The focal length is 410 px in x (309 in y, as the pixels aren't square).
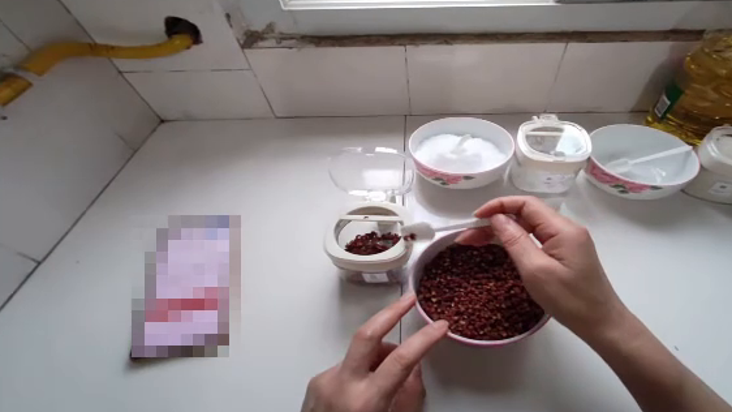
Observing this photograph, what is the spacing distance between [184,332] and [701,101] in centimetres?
62.1

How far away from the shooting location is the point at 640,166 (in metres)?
0.436

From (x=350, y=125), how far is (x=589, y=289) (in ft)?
1.413

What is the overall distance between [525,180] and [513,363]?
22.7 cm

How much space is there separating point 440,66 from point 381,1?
12.8 cm

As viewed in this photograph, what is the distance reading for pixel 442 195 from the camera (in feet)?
1.560

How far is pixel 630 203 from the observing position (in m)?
0.439

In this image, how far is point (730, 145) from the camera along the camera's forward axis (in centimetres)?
36.6

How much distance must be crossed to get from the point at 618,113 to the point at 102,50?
686mm

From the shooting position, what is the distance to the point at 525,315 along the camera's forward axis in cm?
33.6

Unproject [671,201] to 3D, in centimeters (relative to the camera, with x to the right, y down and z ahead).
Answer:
(34.3, -0.3, 42.3)

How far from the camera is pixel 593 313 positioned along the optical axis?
0.255 metres

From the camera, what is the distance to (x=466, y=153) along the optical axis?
440mm

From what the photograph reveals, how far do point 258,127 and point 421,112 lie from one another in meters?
0.240

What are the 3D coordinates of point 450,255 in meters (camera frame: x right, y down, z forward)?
(0.079, 0.060, 0.391)

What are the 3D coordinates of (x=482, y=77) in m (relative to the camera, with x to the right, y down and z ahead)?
(0.152, -0.221, 0.493)

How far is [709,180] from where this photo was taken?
39.3cm

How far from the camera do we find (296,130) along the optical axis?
0.593 m
